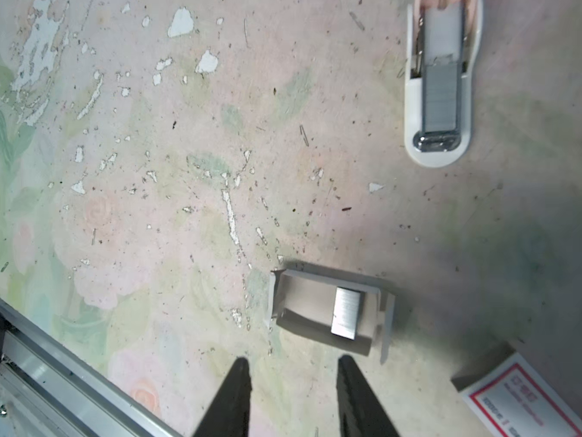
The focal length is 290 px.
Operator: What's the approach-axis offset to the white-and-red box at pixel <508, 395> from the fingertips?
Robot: 0.4in.
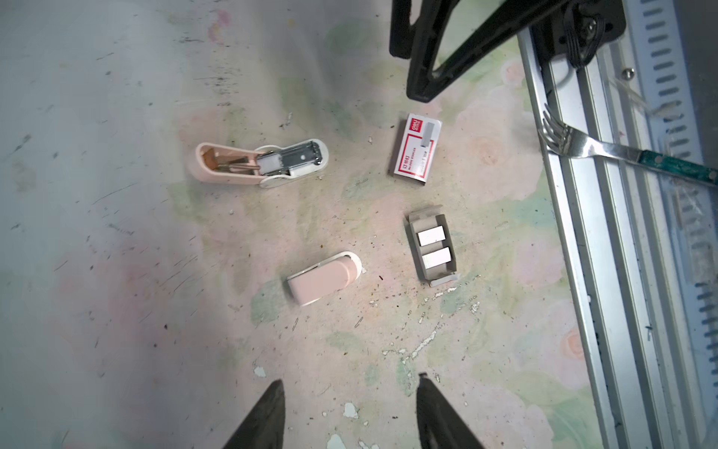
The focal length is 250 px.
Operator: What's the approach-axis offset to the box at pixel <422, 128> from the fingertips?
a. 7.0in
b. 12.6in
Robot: a
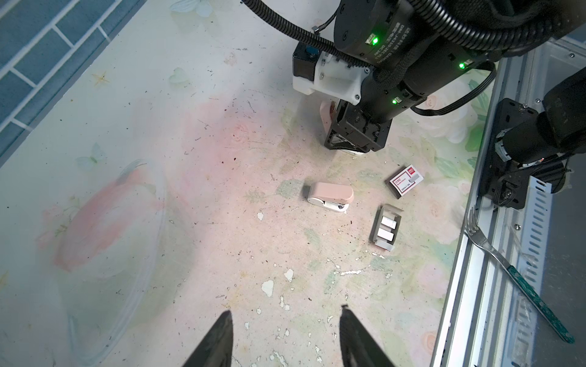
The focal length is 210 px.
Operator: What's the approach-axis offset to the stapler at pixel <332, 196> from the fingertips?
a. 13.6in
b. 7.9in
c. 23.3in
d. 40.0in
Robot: b
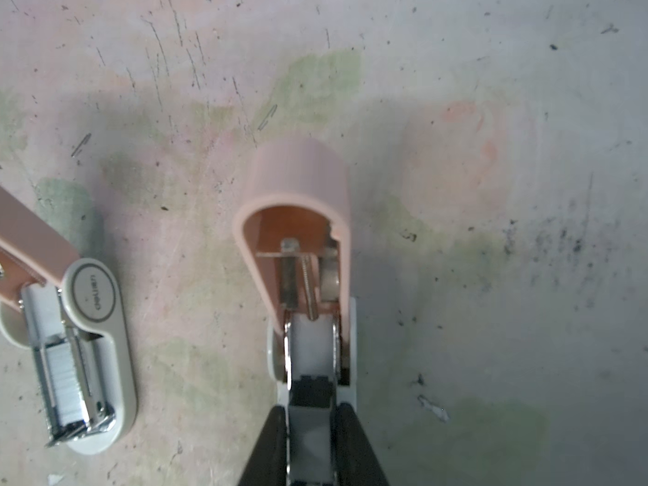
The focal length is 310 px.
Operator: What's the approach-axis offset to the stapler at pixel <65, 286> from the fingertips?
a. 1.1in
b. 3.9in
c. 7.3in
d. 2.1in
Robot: a
